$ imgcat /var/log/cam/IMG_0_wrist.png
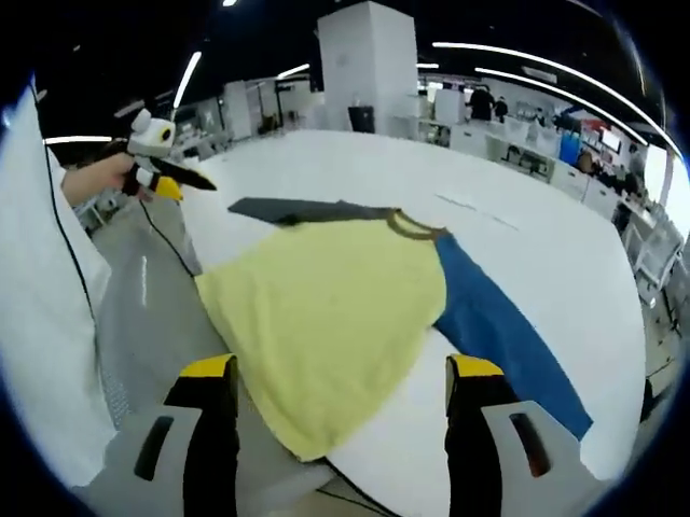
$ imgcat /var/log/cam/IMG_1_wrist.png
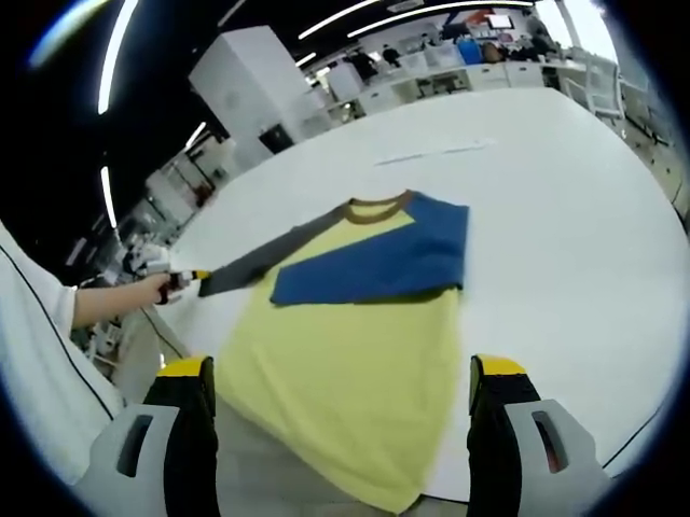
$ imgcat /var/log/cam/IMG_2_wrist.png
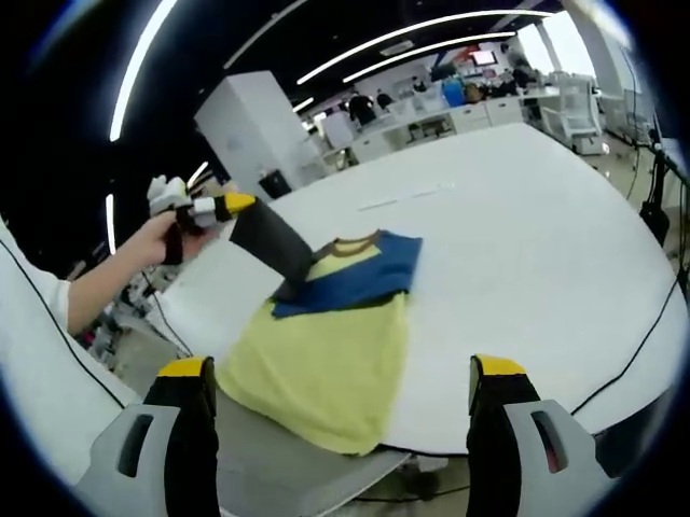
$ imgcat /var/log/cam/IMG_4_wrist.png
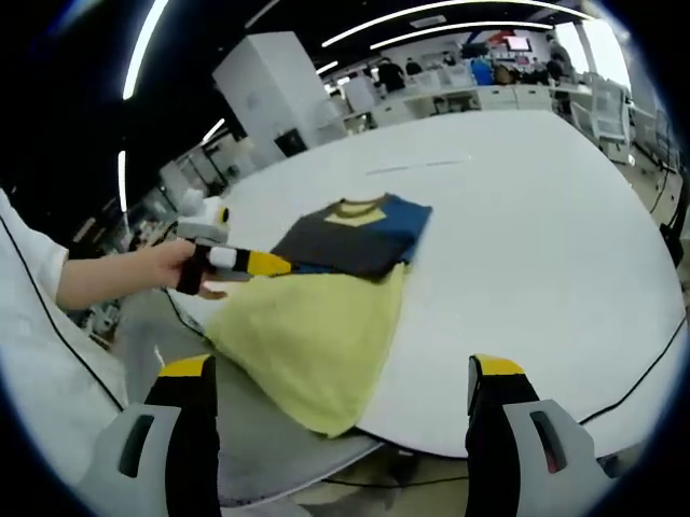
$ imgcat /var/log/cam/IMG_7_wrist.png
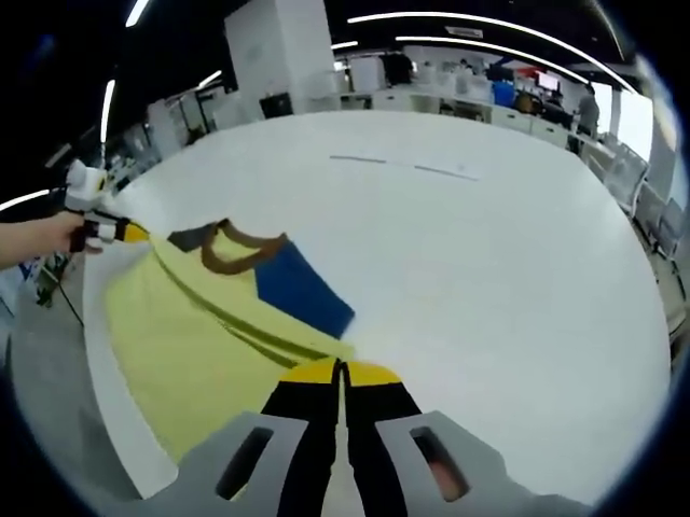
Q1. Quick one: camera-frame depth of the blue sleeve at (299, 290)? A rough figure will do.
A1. 19 cm.

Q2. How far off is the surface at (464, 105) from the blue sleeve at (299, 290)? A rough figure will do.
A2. 412 cm.

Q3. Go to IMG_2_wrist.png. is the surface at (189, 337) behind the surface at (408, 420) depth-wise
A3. Yes.

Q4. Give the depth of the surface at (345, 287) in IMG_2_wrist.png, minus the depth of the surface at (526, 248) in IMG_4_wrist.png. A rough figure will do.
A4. 19 cm.

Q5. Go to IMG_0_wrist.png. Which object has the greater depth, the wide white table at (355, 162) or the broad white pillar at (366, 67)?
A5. The broad white pillar.

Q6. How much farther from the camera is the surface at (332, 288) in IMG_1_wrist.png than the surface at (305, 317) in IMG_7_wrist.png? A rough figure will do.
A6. 16 cm.

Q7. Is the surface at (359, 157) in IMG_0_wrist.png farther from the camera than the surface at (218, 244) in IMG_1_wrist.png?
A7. Yes.

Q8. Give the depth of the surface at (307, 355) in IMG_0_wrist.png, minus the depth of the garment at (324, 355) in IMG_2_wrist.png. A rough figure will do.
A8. -6 cm.

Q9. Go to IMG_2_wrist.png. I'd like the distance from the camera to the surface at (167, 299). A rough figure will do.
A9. 120 cm.

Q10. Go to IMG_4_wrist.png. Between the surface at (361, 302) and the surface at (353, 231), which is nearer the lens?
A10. The surface at (361, 302).

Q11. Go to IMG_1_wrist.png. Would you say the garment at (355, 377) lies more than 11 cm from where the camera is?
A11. Yes.

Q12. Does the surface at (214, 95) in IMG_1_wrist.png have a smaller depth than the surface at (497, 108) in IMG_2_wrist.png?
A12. No.

